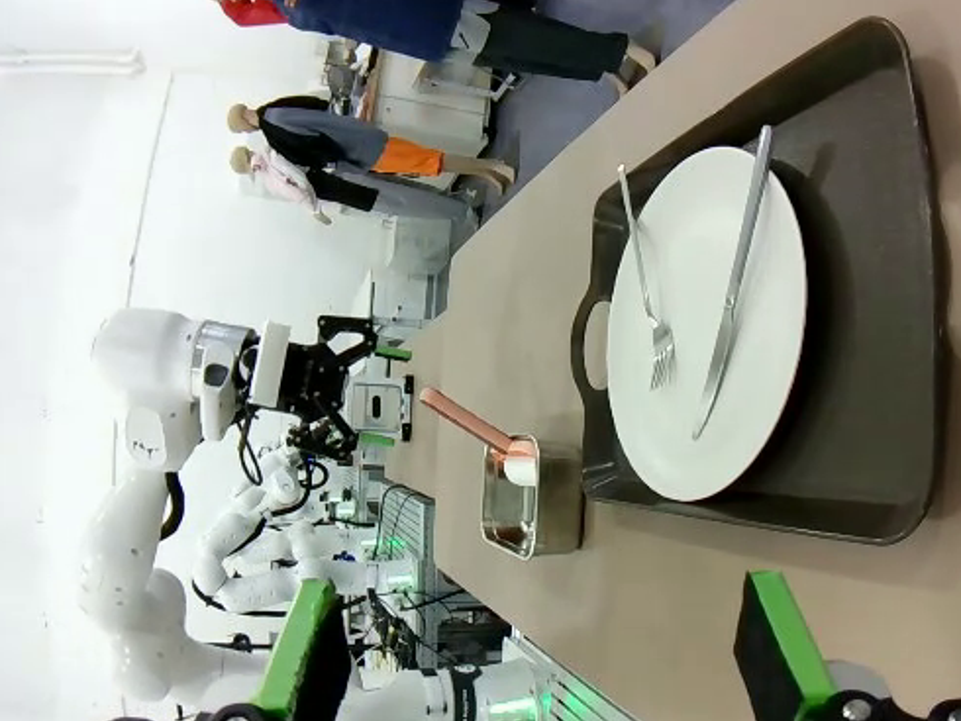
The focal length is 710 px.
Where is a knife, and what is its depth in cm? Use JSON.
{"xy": [722, 343], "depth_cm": 47.9}
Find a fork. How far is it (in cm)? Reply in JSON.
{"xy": [661, 337], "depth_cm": 56.0}
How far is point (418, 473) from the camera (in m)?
2.465
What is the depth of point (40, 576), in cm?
431.1
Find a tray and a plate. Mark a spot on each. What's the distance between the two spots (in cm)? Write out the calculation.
Tray: at (844, 469), depth ≈ 38.6 cm
Plate: at (693, 216), depth ≈ 52.7 cm
Difference across the image ≈ 19.2 cm
Depth difference = 52.7 - 38.6 = 14.1 cm
Total distance = sqrt(difference across the image^2 + depth difference^2) = sqrt(19.2^2 + 14.1^2) = 23.8 cm
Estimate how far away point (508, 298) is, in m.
0.994
